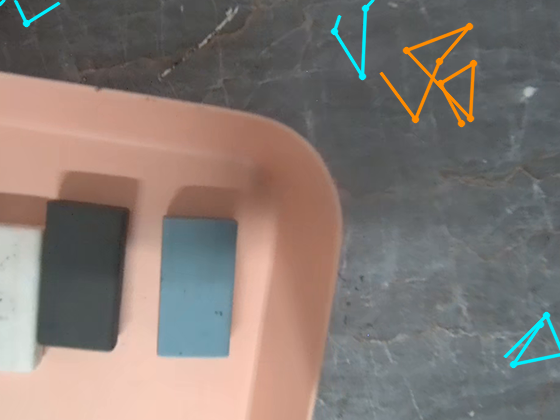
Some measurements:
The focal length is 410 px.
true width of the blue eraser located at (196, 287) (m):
0.025
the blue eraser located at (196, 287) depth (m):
0.139
